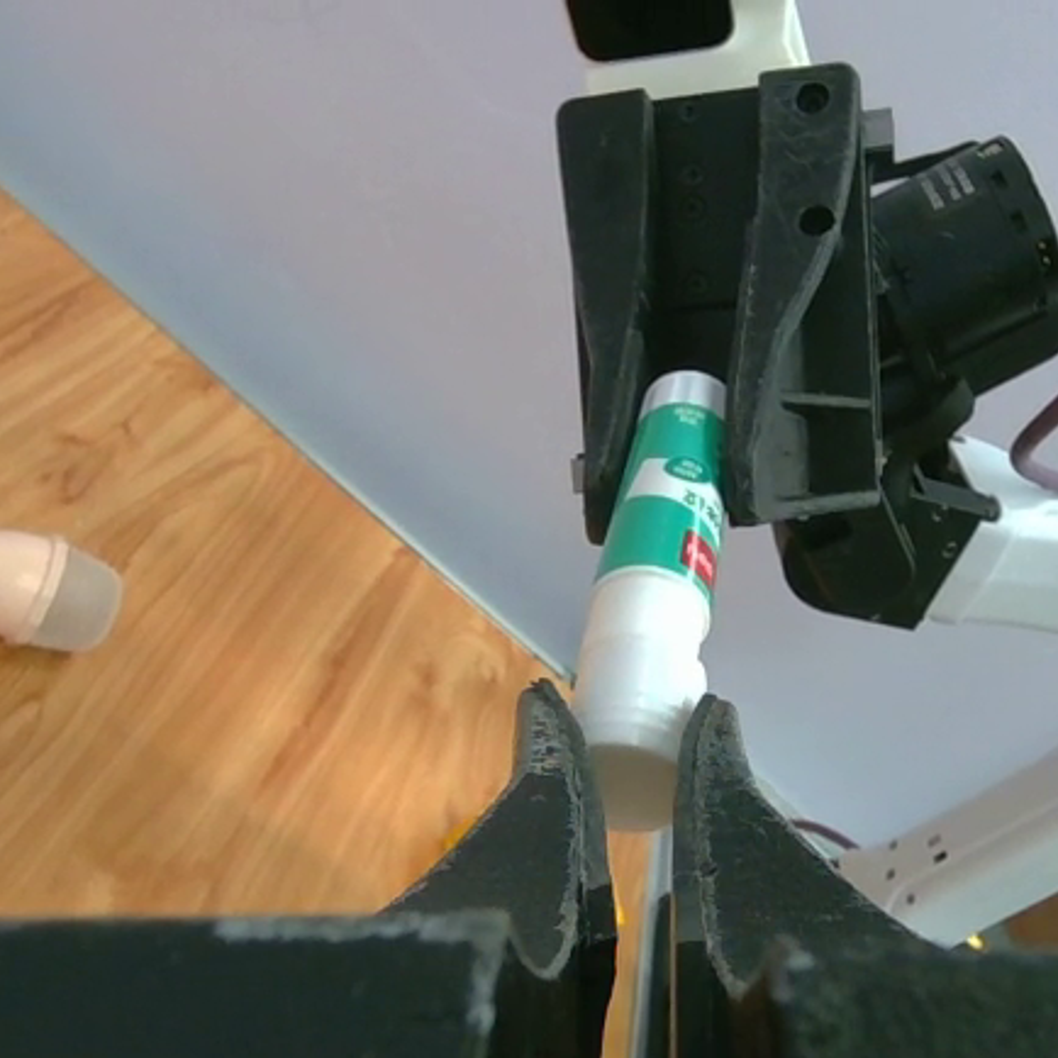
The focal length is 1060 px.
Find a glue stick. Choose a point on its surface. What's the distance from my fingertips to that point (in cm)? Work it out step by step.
Where the fingertips would meet: pixel (647, 719), depth ~ 14.9 cm
Glue stick: pixel (642, 681), depth ~ 14.1 cm
Forward = object depth - fingertip depth = 14.1 - 14.9 = -0.8 cm
Right of the fingertips ~ -0.1 cm
Down from the fingertips ~ -0.6 cm
Total distance = sqrt(forward**2 + right**2 + down**2) = sqrt((-0.8)**2 + (-0.1)**2 + (-0.6)**2) = 1.0 cm
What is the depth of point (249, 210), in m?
0.709
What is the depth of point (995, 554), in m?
0.384
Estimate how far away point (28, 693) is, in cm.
45.0
